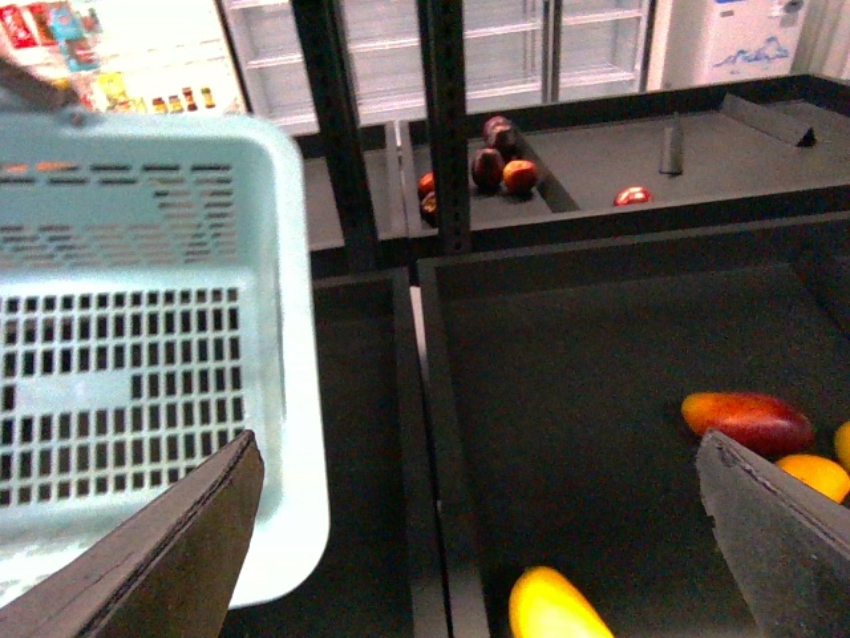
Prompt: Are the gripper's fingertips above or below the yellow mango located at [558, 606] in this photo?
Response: above

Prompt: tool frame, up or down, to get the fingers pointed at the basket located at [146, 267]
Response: down

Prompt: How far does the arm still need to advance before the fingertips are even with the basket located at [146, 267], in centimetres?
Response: 33.6 cm

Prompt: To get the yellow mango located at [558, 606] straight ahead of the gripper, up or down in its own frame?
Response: down

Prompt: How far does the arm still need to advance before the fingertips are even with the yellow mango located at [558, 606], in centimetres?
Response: 16.7 cm

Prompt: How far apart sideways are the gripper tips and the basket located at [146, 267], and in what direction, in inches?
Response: 9.7 in left

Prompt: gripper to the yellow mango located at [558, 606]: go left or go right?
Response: right

